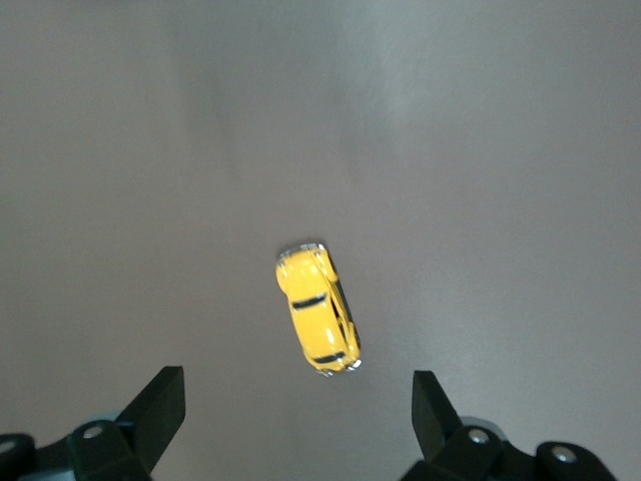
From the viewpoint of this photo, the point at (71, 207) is 36 centimetres away.
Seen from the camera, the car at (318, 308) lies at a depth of 31 centimetres.
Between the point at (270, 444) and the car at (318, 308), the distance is 16 centimetres.
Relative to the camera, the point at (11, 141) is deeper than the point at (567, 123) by 7 centimetres.
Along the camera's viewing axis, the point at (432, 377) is 14 centimetres out.
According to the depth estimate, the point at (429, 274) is 32 centimetres from the camera.
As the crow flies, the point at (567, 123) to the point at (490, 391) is 23 centimetres.
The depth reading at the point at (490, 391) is 33 centimetres.
